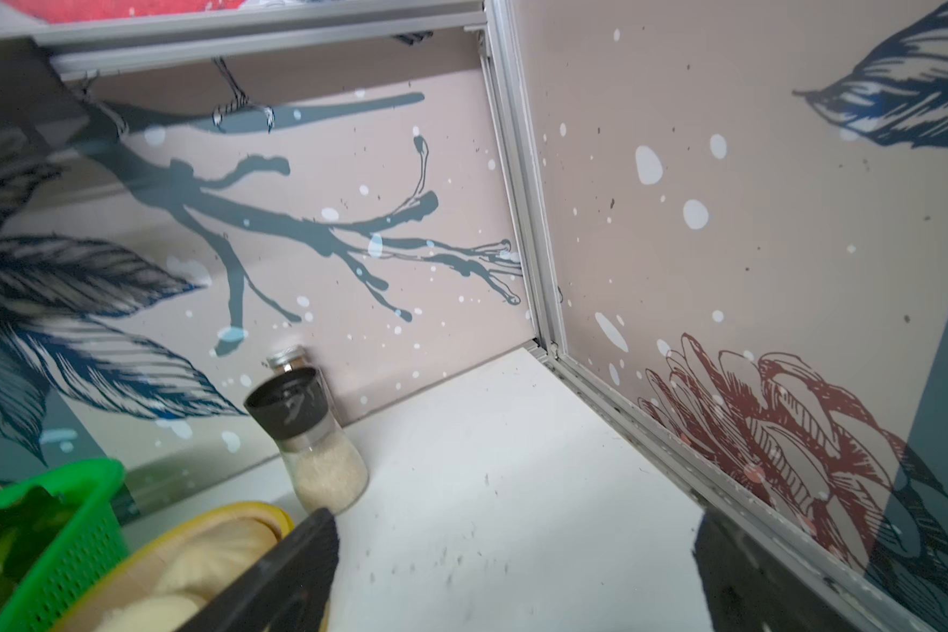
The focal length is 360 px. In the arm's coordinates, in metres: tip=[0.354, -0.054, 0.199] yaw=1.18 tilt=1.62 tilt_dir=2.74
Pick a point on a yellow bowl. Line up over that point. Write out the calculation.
Yellow bowl: pixel (126, 586)
Going straight down, the gripper lands: below the image
Gap right in the image ≈ -0.322 m
Gap up in the image ≈ 0.106 m
Image right, in the arm's axes = (cos(yaw), sin(yaw)) = (cos(1.18), sin(1.18)) = (0.381, 0.925)
Image up, in the arm's axes = (-sin(yaw), cos(yaw)) = (-0.925, 0.381)
Move = gap right × image right + gap up × image up = -0.322 × (0.381, 0.925) + 0.106 × (-0.925, 0.381) = (-0.221, -0.257) m
Target = tip + move = (0.354, -0.054) + (-0.221, -0.257) = (0.133, -0.311) m
Distance to move = √((-0.221)² + (-0.257)²) = 0.339 m
Lined up before moving (within 0.02 m)? 0.339 ≥ 0.02, so no
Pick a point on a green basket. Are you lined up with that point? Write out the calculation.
Green basket: pixel (86, 549)
Going straight down, the gripper lands: below the image
Gap right in the image ≈ -0.356 m
Gap up in the image ≈ 0.121 m
Image right, in the arm's axes = (cos(yaw), sin(yaw)) = (cos(1.18), sin(1.18)) = (0.381, 0.925)
Image up, in the arm's axes = (-sin(yaw), cos(yaw)) = (-0.925, 0.381)
Move = gap right × image right + gap up × image up = -0.356 × (0.381, 0.925) + 0.121 × (-0.925, 0.381) = (-0.248, -0.283) m
Target = tip + move = (0.354, -0.054) + (-0.248, -0.283) = (0.106, -0.337) m
Distance to move = √((-0.248)² + (-0.283)²) = 0.376 m
Lined up (within 0.02 m)? 0.376 ≥ 0.02, so no
